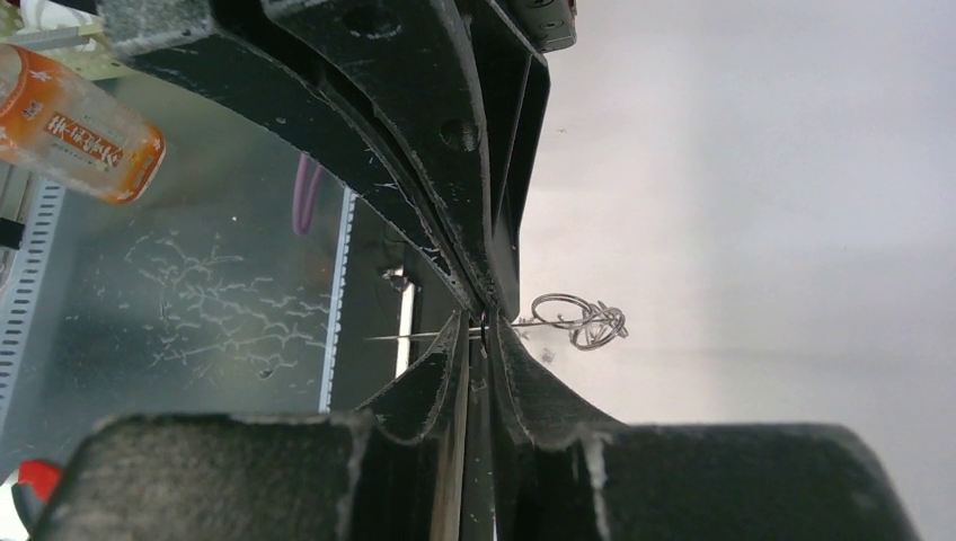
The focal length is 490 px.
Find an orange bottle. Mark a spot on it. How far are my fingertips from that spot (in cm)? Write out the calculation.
Where the fingertips would meet: pixel (476, 325), depth ≈ 14.9 cm
Orange bottle: pixel (74, 135), depth ≈ 43.0 cm
Ahead = object depth − fingertip depth = 43.0 − 14.9 = 28.1 cm
Right of the fingertips ≈ -36.3 cm
Down from the fingertips ≈ -13.8 cm
Straight-line distance = √(ahead² + right² + down²) = √(28.1² + (-36.3)² + (-13.8)²) = 47.9 cm
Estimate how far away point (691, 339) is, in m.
0.41
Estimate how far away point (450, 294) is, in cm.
45.0
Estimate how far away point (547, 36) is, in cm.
12.5
